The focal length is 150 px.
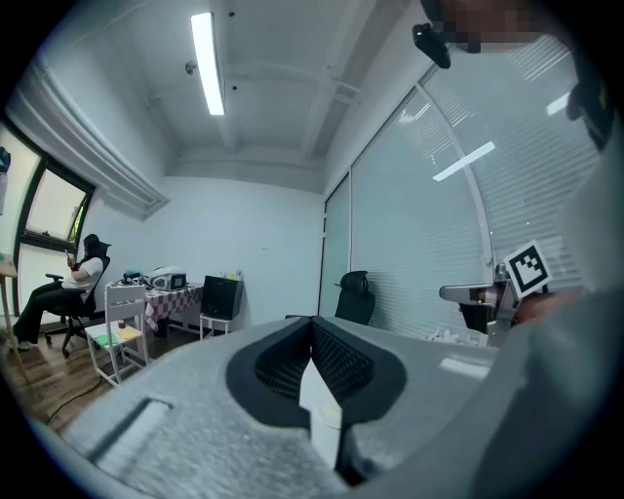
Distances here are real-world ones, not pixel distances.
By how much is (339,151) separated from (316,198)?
2.894 feet

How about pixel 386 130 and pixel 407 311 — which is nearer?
pixel 407 311

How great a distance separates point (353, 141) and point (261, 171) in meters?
1.73

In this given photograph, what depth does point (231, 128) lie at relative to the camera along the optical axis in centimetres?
192.4

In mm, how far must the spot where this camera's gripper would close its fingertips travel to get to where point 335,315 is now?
1240

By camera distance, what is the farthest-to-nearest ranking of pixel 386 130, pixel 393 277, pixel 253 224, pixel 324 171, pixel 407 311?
1. pixel 324 171
2. pixel 253 224
3. pixel 386 130
4. pixel 393 277
5. pixel 407 311

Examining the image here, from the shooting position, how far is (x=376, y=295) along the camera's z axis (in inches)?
38.21

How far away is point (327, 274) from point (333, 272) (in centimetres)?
24.6

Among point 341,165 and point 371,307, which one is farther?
point 341,165

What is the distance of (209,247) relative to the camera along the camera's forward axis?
2.02 metres

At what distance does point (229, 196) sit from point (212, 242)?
0.82m

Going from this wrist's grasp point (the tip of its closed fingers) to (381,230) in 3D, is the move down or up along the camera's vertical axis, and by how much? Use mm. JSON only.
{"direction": "up", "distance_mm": 162}

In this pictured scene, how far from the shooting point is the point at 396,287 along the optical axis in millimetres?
807

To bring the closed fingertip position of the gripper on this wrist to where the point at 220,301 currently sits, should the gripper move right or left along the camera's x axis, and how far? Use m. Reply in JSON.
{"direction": "left", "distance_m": 1.106}

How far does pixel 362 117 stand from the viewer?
1365mm

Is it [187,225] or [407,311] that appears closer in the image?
[407,311]

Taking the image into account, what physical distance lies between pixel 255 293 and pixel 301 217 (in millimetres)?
1414

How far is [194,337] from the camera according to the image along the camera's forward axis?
156.1 centimetres

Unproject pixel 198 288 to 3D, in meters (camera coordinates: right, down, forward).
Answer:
(-1.425, 0.558, 1.563)

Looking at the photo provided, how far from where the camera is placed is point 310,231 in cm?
242.0

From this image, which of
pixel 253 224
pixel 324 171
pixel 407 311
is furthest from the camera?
pixel 324 171

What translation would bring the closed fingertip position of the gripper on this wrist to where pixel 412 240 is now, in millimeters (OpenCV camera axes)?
(570, -81, 625)

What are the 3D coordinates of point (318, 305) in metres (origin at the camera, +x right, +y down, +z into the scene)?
(0.121, 0.960, 2.229)

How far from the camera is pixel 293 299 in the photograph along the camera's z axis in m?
2.18

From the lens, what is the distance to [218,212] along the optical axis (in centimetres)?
214.3

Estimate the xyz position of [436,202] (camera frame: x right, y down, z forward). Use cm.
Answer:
(63.3, -21.7, 59.3)

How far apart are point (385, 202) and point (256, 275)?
193.1 centimetres
